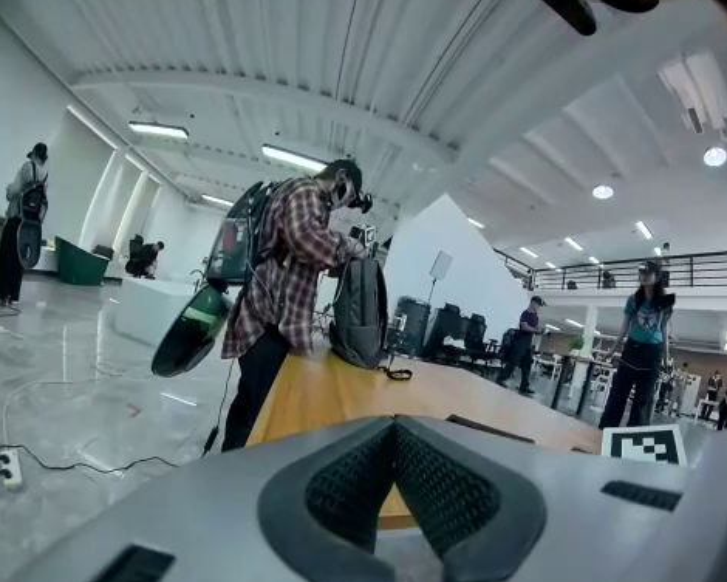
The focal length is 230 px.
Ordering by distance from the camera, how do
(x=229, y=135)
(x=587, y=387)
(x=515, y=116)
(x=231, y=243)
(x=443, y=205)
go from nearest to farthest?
(x=231, y=243), (x=515, y=116), (x=587, y=387), (x=229, y=135), (x=443, y=205)

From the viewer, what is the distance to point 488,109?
1696 mm

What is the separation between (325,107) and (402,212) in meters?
2.193

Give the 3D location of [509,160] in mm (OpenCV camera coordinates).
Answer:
(2043, -1938, 2747)

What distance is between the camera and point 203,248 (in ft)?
16.843

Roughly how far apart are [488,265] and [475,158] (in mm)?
2700

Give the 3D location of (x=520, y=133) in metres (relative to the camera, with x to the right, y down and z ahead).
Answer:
(1.277, -1.367, 1.512)

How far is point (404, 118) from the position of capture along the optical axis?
7.146 feet

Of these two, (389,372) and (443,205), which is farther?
(443,205)

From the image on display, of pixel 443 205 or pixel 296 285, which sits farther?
pixel 443 205

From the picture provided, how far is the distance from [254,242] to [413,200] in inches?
127.99

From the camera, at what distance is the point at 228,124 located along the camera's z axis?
2.828m

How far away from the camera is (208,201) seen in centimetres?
517.0

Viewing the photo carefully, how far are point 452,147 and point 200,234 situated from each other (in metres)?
5.676

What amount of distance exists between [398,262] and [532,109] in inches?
108.99

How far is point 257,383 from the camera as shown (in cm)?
71.5

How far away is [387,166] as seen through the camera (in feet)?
10.241

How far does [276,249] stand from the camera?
784mm

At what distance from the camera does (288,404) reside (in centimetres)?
40.4

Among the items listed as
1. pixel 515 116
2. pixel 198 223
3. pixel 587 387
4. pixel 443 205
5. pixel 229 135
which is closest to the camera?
pixel 515 116

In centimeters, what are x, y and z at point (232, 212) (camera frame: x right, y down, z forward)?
(-47.5, -28.3, 78.9)

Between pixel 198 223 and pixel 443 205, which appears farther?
pixel 198 223

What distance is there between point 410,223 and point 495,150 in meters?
2.032
